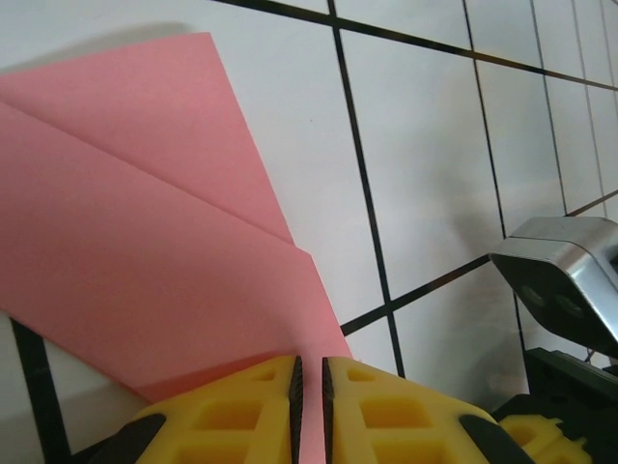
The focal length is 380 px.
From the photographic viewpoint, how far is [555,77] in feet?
0.895

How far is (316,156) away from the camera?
4.68 inches

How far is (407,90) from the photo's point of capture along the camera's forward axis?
15.3cm

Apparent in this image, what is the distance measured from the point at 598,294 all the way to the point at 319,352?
0.282ft

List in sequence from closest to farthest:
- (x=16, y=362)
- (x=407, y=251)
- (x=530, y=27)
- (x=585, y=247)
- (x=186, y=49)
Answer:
(x=16, y=362) < (x=186, y=49) < (x=585, y=247) < (x=407, y=251) < (x=530, y=27)

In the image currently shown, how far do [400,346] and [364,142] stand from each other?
0.074 metres

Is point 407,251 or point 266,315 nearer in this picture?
point 266,315

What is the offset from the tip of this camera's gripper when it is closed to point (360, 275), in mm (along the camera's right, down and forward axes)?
(16, -21, 33)

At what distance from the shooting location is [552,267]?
0.385 feet

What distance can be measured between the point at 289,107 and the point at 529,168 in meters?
0.179

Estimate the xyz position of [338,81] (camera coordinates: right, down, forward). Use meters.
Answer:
(0.010, -0.051, 0.128)

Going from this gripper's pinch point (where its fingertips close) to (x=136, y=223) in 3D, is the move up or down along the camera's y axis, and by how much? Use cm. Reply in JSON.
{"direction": "up", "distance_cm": 3.6}

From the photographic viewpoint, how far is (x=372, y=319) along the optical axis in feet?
0.423

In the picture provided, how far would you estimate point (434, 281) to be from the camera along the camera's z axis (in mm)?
154

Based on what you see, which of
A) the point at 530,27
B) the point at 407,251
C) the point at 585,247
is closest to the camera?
the point at 585,247

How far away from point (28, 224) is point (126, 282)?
0.020 m

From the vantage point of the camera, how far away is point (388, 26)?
14.9cm

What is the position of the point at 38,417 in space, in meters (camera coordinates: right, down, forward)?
(-0.050, 0.034, 0.070)

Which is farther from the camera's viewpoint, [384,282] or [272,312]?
[384,282]

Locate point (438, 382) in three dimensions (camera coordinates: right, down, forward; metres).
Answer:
(0.052, 0.059, 0.150)

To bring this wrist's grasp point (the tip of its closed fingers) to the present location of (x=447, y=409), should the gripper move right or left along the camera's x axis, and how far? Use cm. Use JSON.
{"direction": "right", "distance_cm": 2.3}

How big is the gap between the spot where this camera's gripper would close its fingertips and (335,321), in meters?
0.018

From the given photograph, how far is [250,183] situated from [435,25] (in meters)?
0.129

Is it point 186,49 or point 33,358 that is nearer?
point 33,358

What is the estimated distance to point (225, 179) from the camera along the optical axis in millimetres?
97

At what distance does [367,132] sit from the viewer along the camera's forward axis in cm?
13.5

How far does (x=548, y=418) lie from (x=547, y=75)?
9.07 inches
